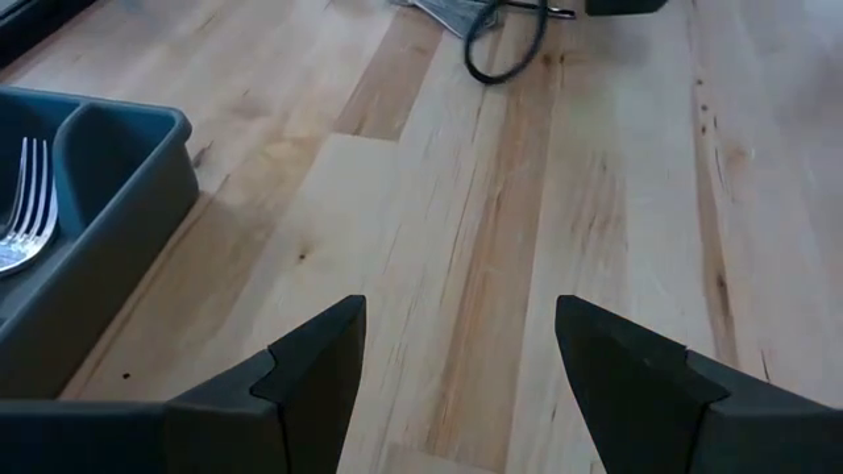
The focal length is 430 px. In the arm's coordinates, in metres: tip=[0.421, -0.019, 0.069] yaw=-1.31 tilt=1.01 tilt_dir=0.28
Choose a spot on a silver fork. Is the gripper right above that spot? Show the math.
Silver fork: at (30, 231)
Going straight down, the gripper lands at: (458, 403)
Gap right in the image ≈ -0.217 m
Gap up in the image ≈ 0.085 m
Image right, in the arm's axes = (cos(yaw), sin(yaw)) = (cos(-1.31), sin(-1.31)) = (0.258, -0.966)
Image up, in the arm's axes = (-sin(yaw), cos(yaw)) = (0.966, 0.258)
Move = gap right × image right + gap up × image up = -0.217 × (0.258, -0.966) + 0.085 × (0.966, 0.258) = (0.026, 0.232) m
Goal = tip + move = (0.421, -0.019) + (0.026, 0.232) = (0.447, 0.213) m
Distance to move = √(0.026² + 0.232²) = 0.233 m
Lined up (within 0.02 m)? 0.233 ≥ 0.02, so no
